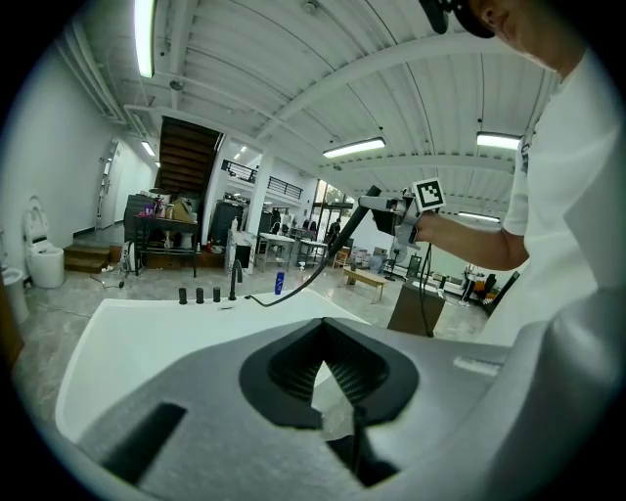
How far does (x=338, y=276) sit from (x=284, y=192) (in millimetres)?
4575

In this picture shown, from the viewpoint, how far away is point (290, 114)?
68.91 inches

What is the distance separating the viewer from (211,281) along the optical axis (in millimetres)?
2085

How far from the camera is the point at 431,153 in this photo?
1.948 meters

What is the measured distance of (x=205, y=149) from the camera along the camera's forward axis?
254.5cm

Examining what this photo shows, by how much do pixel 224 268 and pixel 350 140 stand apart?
138.87 inches

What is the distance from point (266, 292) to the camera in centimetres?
230.0

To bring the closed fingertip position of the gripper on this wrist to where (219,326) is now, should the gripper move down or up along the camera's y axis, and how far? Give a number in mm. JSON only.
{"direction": "down", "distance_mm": 355}

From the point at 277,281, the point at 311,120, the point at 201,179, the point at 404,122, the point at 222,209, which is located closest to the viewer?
the point at 277,281

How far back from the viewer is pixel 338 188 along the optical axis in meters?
4.640

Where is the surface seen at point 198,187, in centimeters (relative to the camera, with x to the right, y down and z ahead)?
(-337.8, -173.0, 335.3)

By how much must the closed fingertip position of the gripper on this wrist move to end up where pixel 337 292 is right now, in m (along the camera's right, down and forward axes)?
(0.433, 0.887, 2.973)

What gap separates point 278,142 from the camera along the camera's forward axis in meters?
2.892

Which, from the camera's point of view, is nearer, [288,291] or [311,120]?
[288,291]

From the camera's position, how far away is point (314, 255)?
4.565 m

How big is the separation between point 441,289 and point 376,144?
86.72 inches

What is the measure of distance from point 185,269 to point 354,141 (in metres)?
3.905

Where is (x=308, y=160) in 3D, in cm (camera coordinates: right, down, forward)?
(-23.3, -232.4, 359.5)

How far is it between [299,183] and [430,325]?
22.565 feet

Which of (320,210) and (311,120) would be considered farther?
(320,210)

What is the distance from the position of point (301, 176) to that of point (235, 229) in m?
4.950

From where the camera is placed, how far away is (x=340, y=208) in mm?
5540

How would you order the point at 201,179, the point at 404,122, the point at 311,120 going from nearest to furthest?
the point at 404,122 → the point at 311,120 → the point at 201,179

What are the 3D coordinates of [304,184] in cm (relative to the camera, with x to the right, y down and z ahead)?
(-58.3, -294.5, 648.1)

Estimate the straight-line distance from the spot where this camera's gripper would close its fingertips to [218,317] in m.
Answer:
0.877

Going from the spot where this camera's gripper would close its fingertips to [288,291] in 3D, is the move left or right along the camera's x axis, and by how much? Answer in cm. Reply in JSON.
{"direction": "left", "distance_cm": 26.0}

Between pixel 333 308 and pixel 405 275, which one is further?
pixel 405 275
